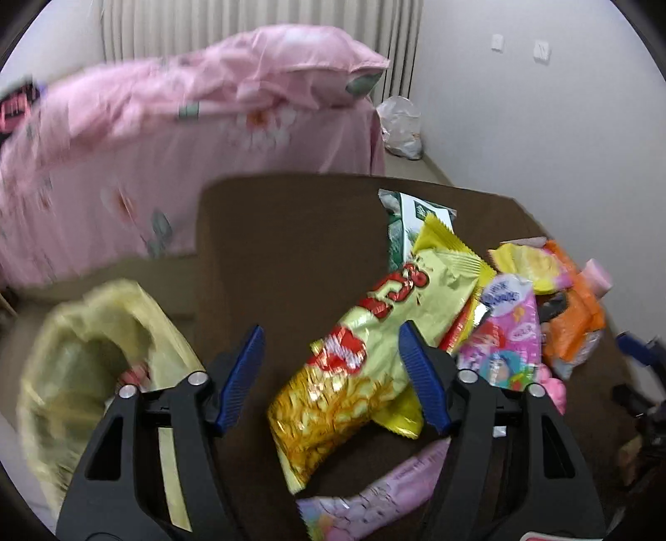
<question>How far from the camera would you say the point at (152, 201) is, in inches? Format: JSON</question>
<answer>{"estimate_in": 14.7}</answer>
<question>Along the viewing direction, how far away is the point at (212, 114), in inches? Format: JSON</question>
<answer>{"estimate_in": 11.5}</answer>
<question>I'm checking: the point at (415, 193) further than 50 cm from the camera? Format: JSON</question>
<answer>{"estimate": false}</answer>
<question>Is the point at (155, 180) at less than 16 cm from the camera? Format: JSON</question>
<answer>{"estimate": false}</answer>
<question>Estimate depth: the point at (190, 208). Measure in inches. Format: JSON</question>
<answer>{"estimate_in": 15.6}</answer>
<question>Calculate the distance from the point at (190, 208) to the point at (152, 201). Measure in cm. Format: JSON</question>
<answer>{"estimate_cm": 8.3}</answer>
